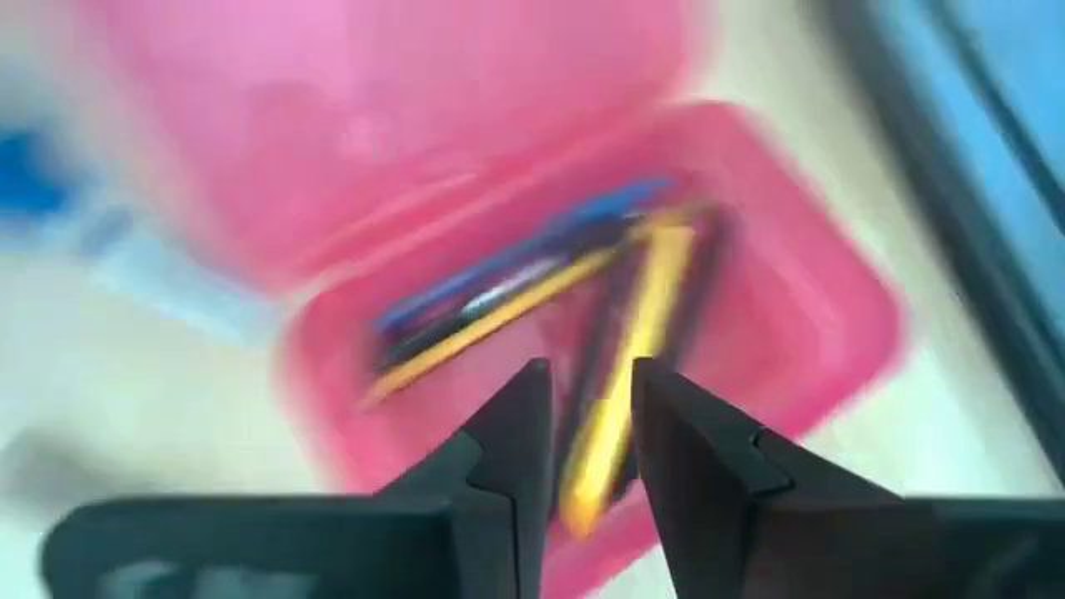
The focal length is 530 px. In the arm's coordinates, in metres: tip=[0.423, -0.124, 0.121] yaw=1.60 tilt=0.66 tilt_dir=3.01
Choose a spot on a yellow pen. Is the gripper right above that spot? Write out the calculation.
Yellow pen: at (601, 446)
Going straight down, the gripper lands at: (524, 420)
Offset right in the picture ≈ 0.028 m
Offset up in the picture ≈ -0.010 m
Picture right, in the arm's axes = (cos(yaw), sin(yaw)) = (cos(1.60), sin(1.60)) = (-0.029, 1.000)
Picture up, in the arm's axes = (-sin(yaw), cos(yaw)) = (-1.000, -0.029)
Move = offset right · picture right + offset up · picture up = 0.028 · (-0.029, 1.000) + (-0.010) · (-1.000, -0.029) = (0.009, 0.028) m
Target = tip + move = (0.423, -0.124) + (0.009, 0.028) = (0.432, -0.096) m
Distance to move = √(0.009² + 0.028²) = 0.029 m
Lined up (within 0.02 m)? 0.029 ≥ 0.02, so no
